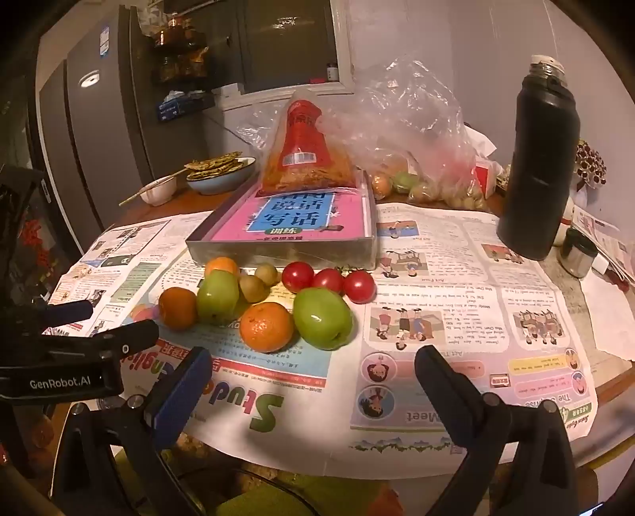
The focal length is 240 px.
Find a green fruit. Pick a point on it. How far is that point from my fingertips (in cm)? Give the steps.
Where the fingertips would meet: at (317, 344), depth ≈ 12.9 cm
Green fruit: at (322, 318), depth ≈ 17.2 cm
Forward = object depth − fingertip depth = 17.2 − 12.9 = 4.3 cm
Right of the fingertips ≈ 0.4 cm
Down from the fingertips ≈ -0.8 cm
Distance = √(forward² + right² + down²) = √(4.3² + 0.4² + (-0.8)²) = 4.4 cm
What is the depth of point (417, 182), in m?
0.390
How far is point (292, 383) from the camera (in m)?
0.168
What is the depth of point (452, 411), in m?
0.067
